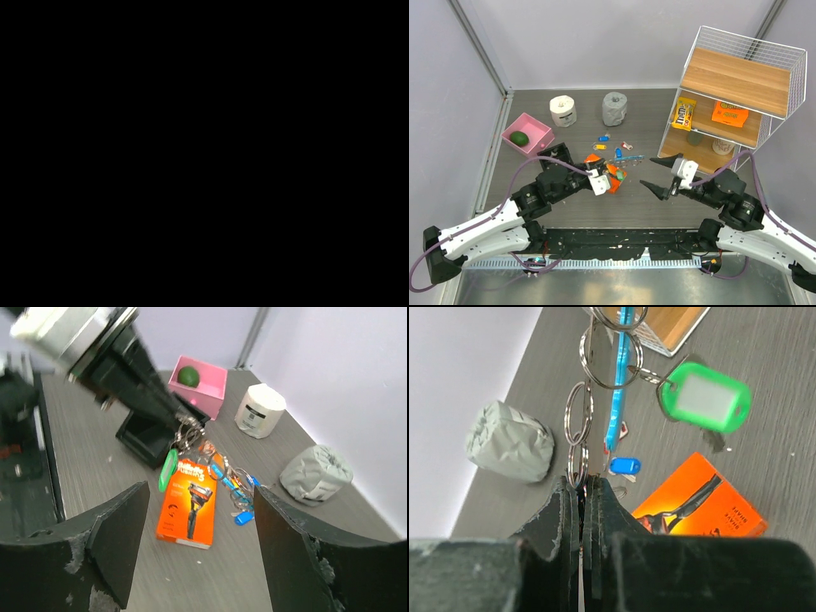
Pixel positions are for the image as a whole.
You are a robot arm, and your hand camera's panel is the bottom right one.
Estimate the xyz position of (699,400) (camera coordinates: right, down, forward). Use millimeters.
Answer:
(33, -23, 126)

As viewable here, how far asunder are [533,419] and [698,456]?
283mm

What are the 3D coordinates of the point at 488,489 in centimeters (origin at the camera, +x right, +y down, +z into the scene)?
(-24.4, 5.9, 62.7)

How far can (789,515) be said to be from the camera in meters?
0.313

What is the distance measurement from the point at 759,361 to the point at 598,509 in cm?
34.7

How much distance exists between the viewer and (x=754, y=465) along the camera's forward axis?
0.346 m

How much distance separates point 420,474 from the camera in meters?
0.617

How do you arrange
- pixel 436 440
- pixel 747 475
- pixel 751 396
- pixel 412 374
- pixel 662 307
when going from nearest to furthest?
pixel 747 475, pixel 751 396, pixel 662 307, pixel 412 374, pixel 436 440

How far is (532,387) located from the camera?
25.43 inches

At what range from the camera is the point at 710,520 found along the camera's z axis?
1.090 feet

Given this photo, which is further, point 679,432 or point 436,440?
point 436,440

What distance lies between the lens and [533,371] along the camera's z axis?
0.660 meters

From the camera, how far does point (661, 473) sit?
1.338 feet

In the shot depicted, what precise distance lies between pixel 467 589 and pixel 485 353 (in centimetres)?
72.9

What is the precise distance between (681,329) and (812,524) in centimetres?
28.8

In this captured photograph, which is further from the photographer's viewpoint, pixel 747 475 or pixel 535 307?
pixel 535 307

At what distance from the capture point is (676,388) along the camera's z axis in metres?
0.120
